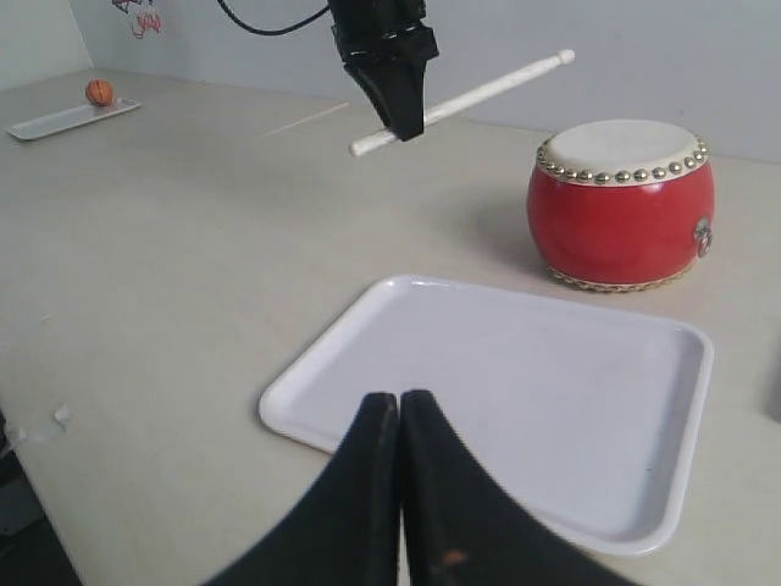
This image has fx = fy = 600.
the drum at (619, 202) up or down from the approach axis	down
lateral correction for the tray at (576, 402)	right
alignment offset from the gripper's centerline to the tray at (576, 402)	right 12.0 cm / down 14.0 cm
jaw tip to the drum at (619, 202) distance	36.2 cm
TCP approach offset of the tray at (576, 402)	22.8 cm
